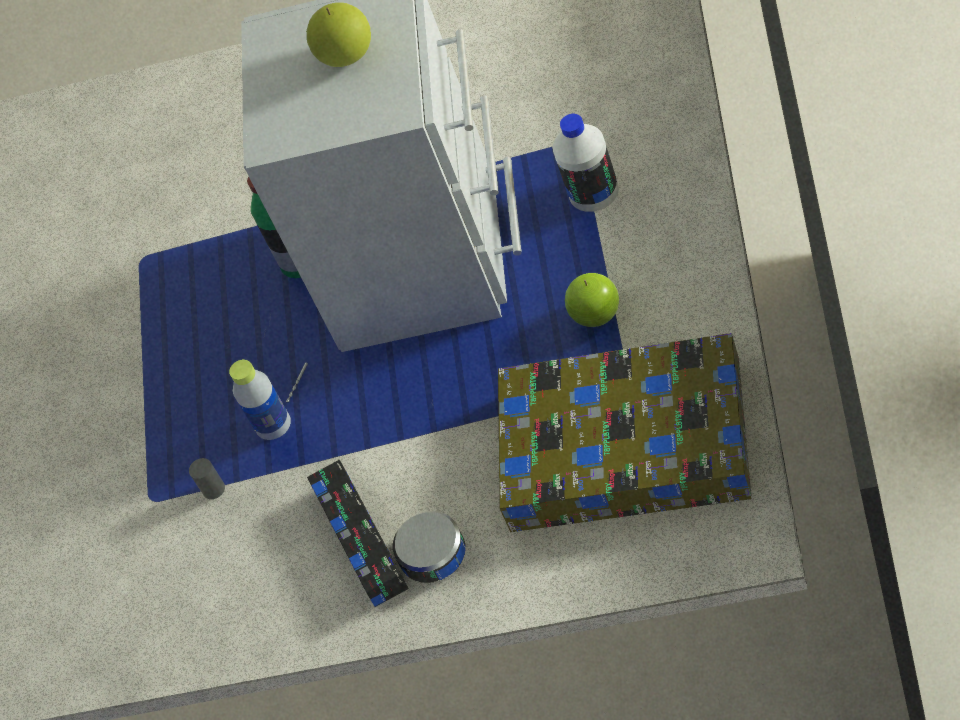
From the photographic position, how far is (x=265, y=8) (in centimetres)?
455.2

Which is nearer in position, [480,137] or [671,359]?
[671,359]

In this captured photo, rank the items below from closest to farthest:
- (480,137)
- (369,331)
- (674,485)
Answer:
(674,485) → (369,331) → (480,137)

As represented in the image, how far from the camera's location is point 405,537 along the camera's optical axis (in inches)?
106.40

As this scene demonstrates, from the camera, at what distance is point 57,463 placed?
2.95 m

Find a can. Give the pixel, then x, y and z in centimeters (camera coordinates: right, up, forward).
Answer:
(429, 547), at (-6.1, -22.6, 268.6)

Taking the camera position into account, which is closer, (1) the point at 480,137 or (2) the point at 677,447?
(2) the point at 677,447

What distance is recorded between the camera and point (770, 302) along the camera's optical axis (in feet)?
12.50

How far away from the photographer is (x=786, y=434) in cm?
364.9

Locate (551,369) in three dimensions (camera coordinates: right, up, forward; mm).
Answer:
(89, -12, 2765)

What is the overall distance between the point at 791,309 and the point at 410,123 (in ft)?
4.40

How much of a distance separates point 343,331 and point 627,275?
37.7 cm

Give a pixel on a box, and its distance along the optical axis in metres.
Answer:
(357, 533), 2.721 metres

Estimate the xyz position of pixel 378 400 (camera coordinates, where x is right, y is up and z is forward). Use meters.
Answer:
(-0.131, -0.052, 2.877)

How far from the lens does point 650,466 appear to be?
2.65 meters

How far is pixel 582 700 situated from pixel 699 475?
3.063ft

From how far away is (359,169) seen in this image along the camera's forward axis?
265.5 centimetres

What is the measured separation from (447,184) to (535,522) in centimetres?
42.3

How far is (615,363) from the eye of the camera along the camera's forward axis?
274.6 centimetres
